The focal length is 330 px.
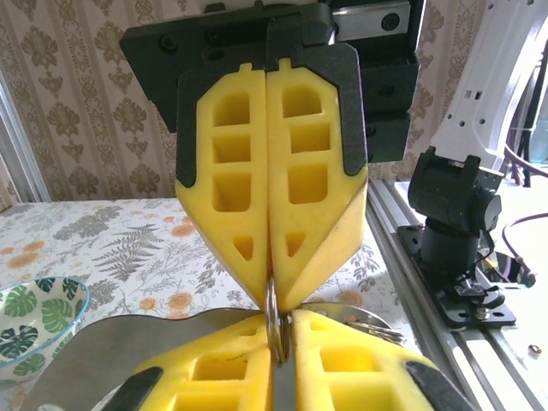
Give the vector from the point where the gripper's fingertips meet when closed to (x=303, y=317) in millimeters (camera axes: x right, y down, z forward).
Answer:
(5, -6, -9)

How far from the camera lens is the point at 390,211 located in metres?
0.577

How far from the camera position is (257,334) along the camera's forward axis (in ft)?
0.252

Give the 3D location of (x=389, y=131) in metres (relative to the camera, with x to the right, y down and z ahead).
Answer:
(0.046, -0.030, 0.135)

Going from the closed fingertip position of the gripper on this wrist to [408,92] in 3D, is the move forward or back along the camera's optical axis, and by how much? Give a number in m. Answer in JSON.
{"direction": "forward", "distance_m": 0.032}

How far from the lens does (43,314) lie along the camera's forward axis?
0.361 metres

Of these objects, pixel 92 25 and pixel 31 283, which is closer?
pixel 31 283

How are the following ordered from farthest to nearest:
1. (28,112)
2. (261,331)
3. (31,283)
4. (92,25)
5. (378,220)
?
1. (28,112)
2. (92,25)
3. (378,220)
4. (31,283)
5. (261,331)

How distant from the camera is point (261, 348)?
0.231ft

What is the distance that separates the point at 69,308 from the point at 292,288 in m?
0.375

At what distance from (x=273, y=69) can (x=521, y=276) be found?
453 millimetres

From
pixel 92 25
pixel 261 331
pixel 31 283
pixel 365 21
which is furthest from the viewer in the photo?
pixel 92 25

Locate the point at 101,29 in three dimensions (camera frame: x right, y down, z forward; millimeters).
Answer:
(-318, -319, 597)

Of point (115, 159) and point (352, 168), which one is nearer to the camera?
point (352, 168)

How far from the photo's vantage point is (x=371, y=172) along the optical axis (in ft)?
2.306

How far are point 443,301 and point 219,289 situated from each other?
0.854 feet

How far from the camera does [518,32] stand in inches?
12.13

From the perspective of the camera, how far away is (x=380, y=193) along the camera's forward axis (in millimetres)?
645

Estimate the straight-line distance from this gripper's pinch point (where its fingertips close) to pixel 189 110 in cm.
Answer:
6.7

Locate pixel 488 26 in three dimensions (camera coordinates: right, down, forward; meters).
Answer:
(0.209, -0.177, 0.325)

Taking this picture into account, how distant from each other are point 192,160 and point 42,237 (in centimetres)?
60.7

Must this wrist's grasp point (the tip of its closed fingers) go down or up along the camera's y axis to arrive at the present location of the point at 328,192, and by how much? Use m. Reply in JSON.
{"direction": "up", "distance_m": 0.038}

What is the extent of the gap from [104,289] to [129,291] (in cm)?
3.7

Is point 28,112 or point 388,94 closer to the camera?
point 388,94

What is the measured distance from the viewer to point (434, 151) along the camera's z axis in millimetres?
364

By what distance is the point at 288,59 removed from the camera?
9.6cm

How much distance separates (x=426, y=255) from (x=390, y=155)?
30.6 cm
